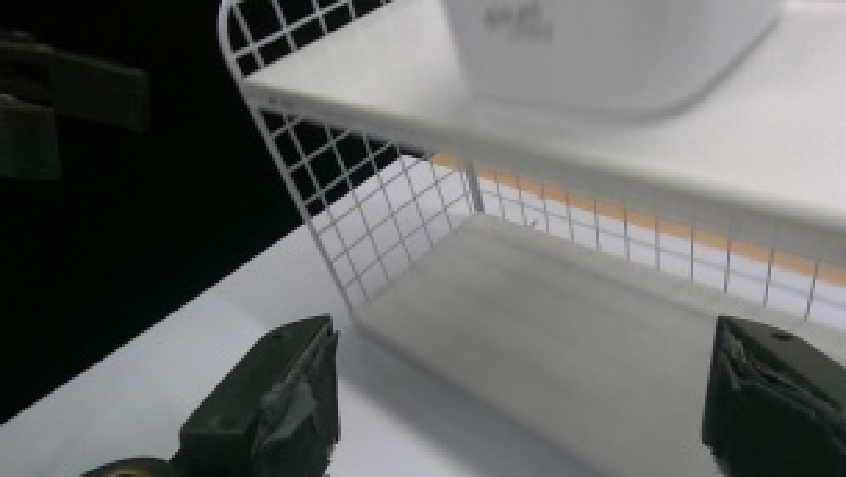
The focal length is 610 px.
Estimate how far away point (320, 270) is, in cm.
55.6
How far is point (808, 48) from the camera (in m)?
0.226
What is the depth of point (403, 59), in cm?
30.5
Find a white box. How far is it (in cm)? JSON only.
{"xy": [617, 54], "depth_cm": 19.6}
